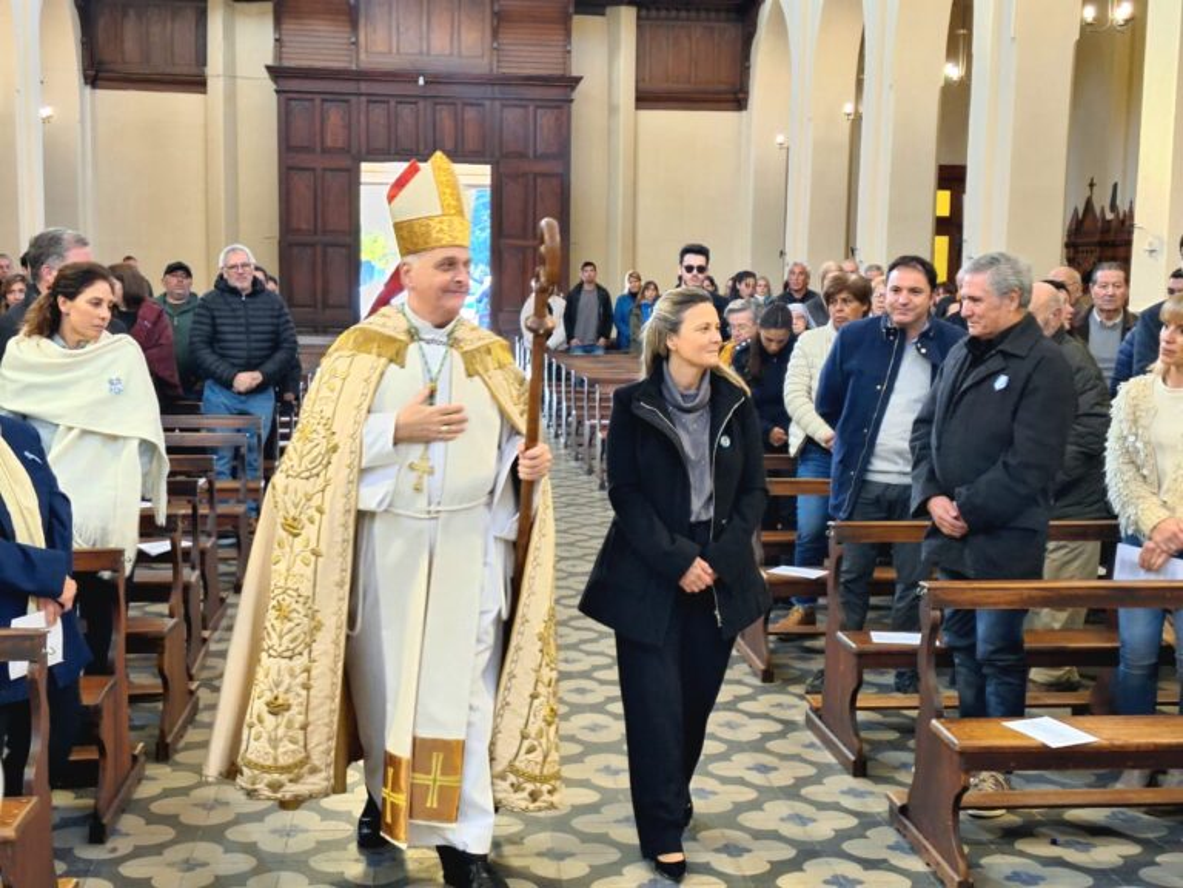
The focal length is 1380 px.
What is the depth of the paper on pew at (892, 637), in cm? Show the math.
Endpoints: (869, 636), (920, 639)
Physical size ≈ 18.2 cm
Apparent size = sqrt((920 - 869)^2 + (639 - 636)^2) = 51 px
Distance = focal length * physical size / apparent size = 1380 * 18.2 / 51 = 492.5 cm
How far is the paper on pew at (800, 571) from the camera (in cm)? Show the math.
Endpoints: (767, 570), (827, 574)
Physical size ≈ 27.1 cm
Apparent size = sqrt((827 - 767)^2 + (574 - 570)^2) = 60 px
Distance = focal length * physical size / apparent size = 1380 * 27.1 / 60 = 623.3 cm
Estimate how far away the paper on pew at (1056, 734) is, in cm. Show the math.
Endpoints: (1002, 723), (1098, 740)
Physical size ≈ 27.6 cm
Apparent size = sqrt((1098 - 1002)^2 + (740 - 723)^2) = 97 px
Distance = focal length * physical size / apparent size = 1380 * 27.6 / 97 = 392.7 cm
